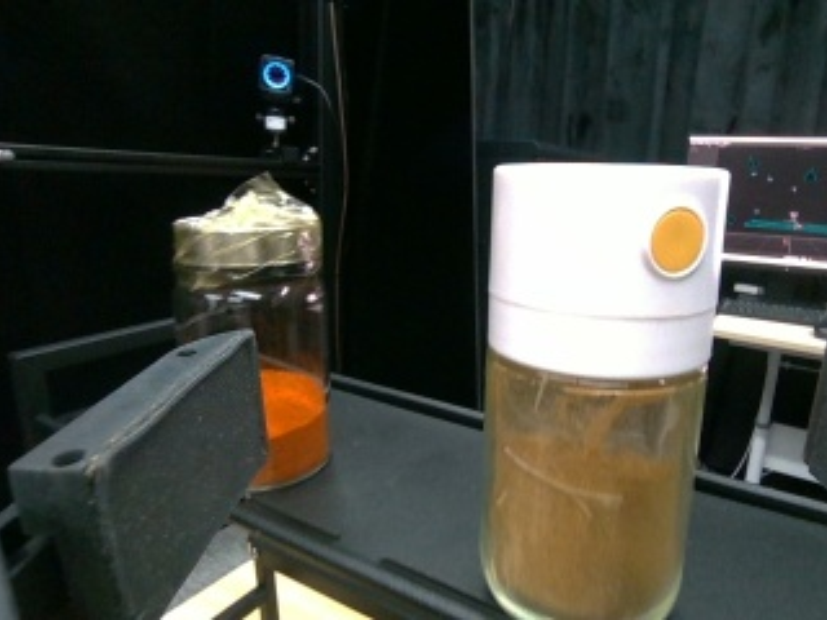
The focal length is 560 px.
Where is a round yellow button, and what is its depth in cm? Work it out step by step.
Location: (678, 236)
Endpoints: (677, 207), (677, 275)
Size in pixels = 275 - 207 = 68 px
True size ≈ 1.5 cm
Distance from the camera = focal length * true size / size in pixels = 560 * 1.5 / 68 = 12.4 cm
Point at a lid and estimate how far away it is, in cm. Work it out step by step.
Location: (606, 228)
Endpoints: (492, 266), (717, 274)
Size in pixels = sqrt((717 - 492)^2 + (274 - 266)^2) = 225 px
True size ≈ 5.3 cm
Distance from the camera = focal length * true size / size in pixels = 560 * 5.3 / 225 = 13.2 cm
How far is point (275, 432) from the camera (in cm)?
21.2
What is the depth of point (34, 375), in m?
0.258
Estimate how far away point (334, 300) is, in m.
1.389
